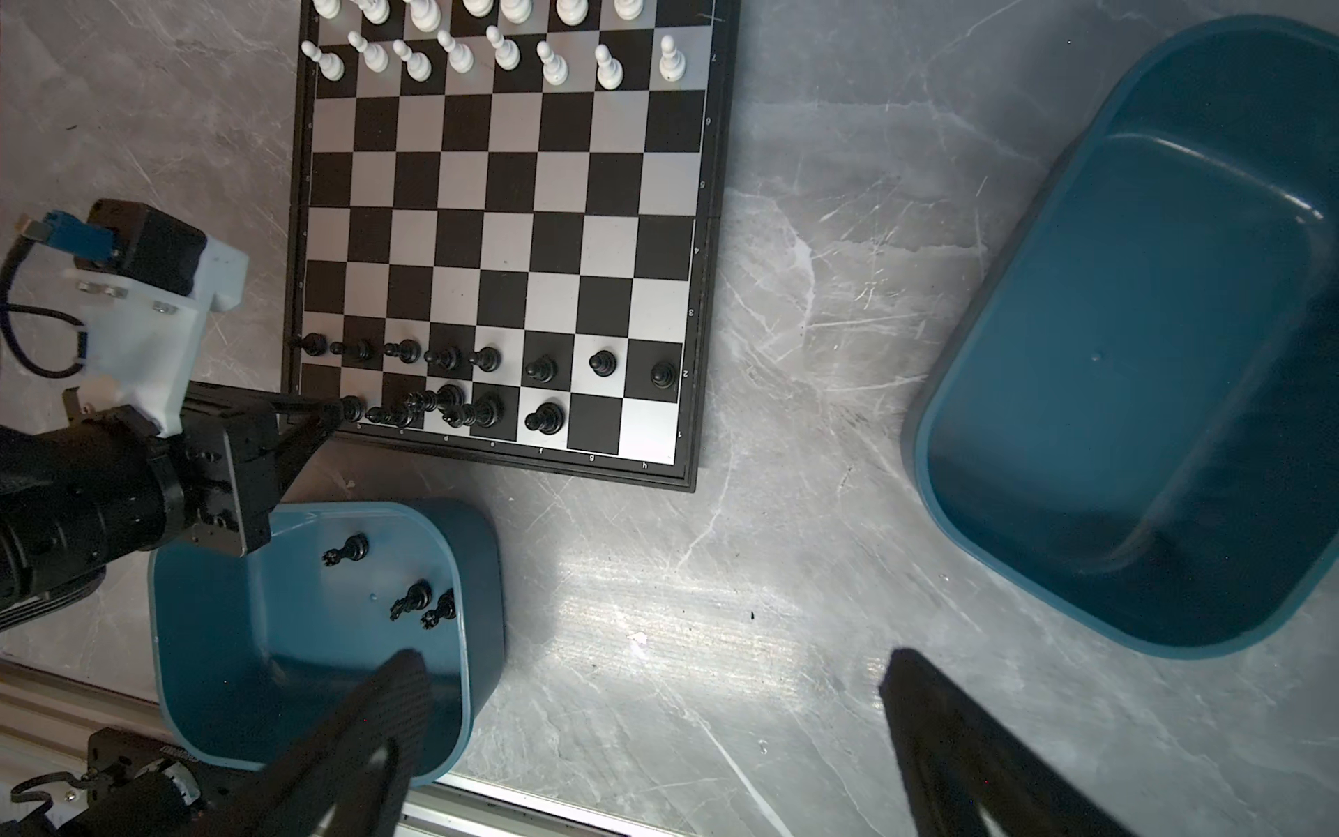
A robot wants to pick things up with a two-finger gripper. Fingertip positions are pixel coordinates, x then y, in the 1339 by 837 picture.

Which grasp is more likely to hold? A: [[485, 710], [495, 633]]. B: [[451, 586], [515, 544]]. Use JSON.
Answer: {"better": "B", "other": "too_narrow"}

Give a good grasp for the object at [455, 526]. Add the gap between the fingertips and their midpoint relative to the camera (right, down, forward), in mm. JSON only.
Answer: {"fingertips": [[452, 633], [524, 594]], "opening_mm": 60, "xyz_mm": [-108, 127, 305]}

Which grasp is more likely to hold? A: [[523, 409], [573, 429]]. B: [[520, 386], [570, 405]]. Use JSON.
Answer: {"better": "A", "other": "blocked"}

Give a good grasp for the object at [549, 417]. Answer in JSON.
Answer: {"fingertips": [[511, 415], [587, 424]]}

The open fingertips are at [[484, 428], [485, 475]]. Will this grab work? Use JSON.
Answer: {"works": false, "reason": "finger_hits_object"}

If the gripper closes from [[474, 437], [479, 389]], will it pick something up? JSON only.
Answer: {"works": true}

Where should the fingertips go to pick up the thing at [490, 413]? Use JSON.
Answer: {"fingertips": [[469, 381], [492, 448]]}

